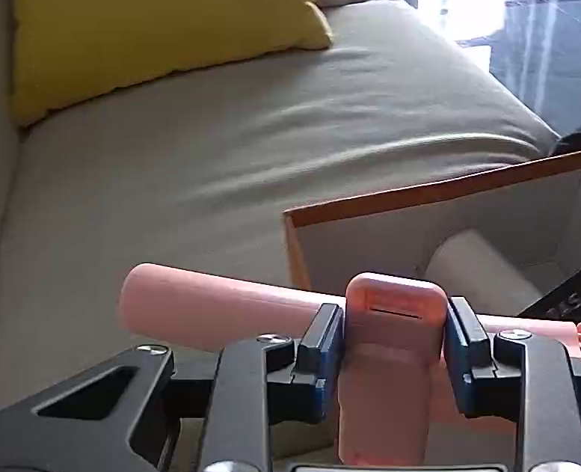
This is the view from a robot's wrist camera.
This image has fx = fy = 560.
Point to a grey sofa, then give the depth in inches. Not visible? Then just say "missing". (214, 145), 20.4 inches
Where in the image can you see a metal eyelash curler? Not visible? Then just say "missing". missing
With the orange-rimmed cardboard box at (437, 196) as zero, what's the depth of the spot at (377, 93), in inches? Not visible? Then just say "missing". 8.7 inches
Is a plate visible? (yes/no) no
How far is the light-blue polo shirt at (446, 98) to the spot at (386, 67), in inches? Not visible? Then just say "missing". missing
